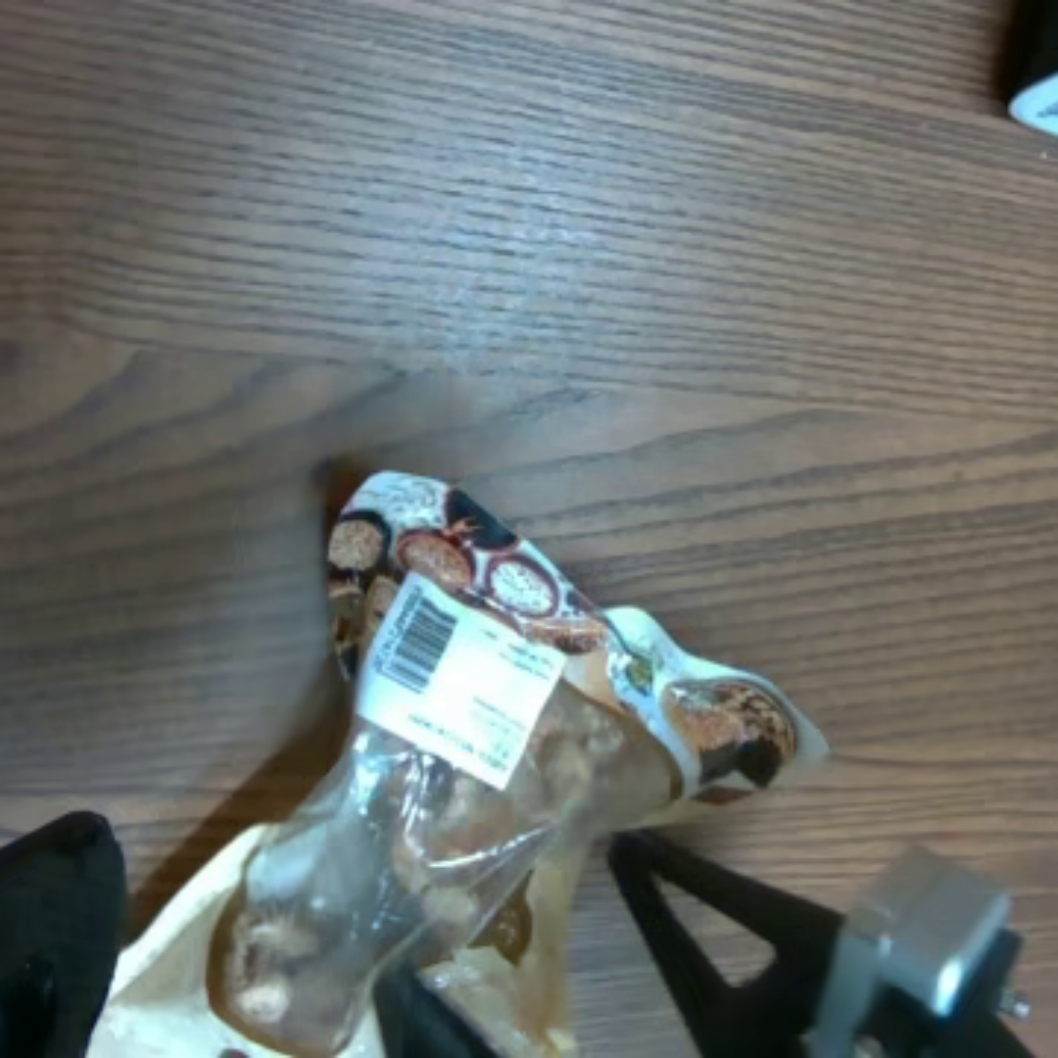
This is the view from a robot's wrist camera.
Prompt: Does a 10 centimeters opening suffice to grasp the white label at [462, 677] across its width?
Response: Yes

Prompt: Find the depth of the printed food pouch at [545, 724].
Response: 25.0 centimeters

